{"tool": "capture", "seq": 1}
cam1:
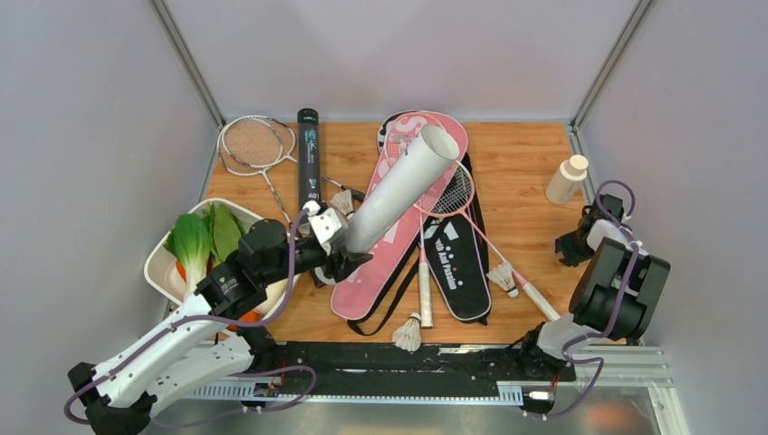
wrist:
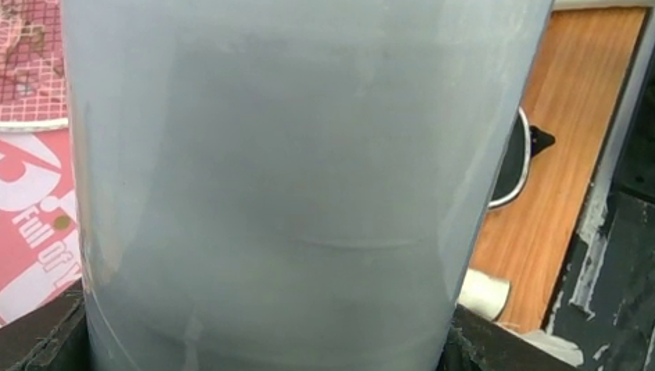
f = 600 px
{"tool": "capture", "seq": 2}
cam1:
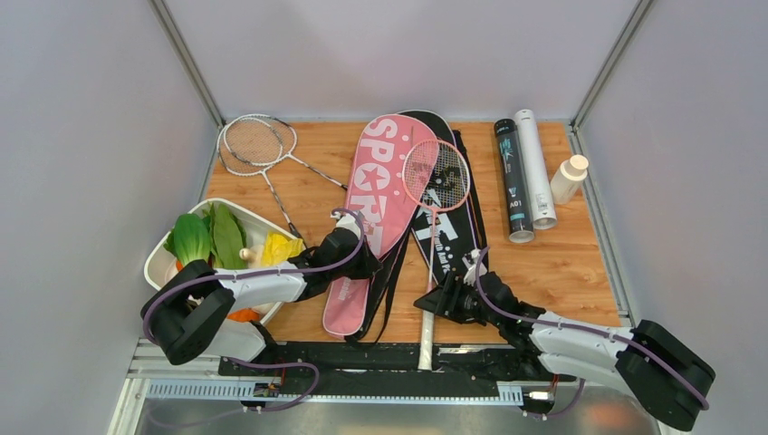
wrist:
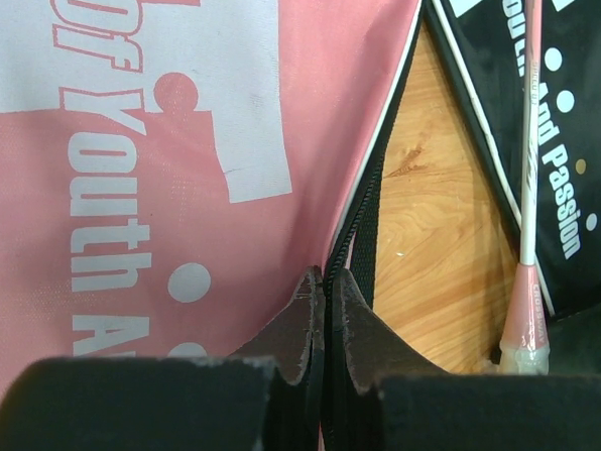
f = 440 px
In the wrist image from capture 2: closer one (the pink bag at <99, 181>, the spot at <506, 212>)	pink bag at <99, 181>
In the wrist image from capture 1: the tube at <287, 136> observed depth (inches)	2.5
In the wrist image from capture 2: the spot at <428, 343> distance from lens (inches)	9.0
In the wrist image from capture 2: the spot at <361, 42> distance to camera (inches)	6.6
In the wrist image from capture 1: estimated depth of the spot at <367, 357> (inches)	3.1
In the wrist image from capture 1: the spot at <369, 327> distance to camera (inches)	3.0
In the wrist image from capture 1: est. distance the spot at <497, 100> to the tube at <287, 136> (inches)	1.0
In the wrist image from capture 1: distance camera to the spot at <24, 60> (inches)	18.1
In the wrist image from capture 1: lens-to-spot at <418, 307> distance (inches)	3.2
